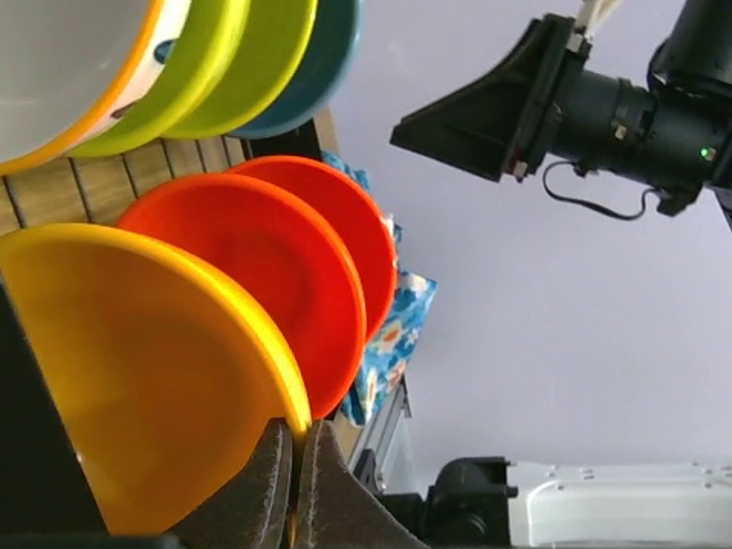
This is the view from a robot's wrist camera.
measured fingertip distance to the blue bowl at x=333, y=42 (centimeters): 22
